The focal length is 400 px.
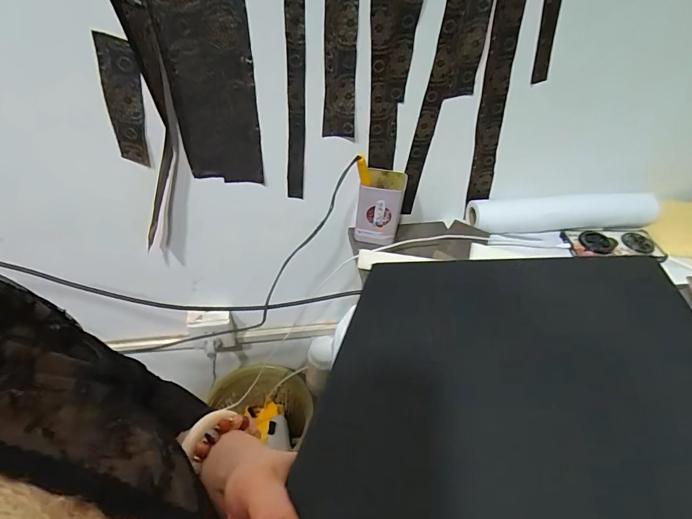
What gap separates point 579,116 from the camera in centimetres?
68.6

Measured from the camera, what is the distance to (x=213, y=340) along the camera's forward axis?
836 mm

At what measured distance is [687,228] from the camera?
29.34 inches

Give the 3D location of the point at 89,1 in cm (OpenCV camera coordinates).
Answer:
(-29.9, -30.1, 46.1)

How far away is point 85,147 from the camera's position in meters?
0.582

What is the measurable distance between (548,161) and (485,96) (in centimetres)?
21.8

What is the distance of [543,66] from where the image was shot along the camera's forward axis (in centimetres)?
58.3

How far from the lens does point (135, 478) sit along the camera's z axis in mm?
229

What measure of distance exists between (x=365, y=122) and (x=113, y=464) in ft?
1.751

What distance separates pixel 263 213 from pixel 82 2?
0.358 m

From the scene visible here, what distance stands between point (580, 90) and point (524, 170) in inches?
5.94

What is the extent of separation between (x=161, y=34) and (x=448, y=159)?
0.460 meters

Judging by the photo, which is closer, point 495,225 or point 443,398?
point 443,398

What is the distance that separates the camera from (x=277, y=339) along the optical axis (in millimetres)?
950

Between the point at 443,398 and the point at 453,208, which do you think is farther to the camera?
the point at 453,208

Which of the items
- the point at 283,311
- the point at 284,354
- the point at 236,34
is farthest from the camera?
the point at 284,354

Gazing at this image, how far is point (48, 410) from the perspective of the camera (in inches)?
8.51

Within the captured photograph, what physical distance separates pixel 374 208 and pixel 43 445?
520mm

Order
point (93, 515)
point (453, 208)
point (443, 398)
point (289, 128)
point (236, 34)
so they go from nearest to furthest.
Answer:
point (93, 515), point (443, 398), point (236, 34), point (289, 128), point (453, 208)

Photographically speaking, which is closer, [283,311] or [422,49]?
[422,49]

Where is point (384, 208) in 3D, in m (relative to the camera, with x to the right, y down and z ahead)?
(0.063, -0.083, 0.642)

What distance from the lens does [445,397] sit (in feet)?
0.958

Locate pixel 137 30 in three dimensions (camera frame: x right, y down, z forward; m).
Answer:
(-0.253, -0.279, 0.482)
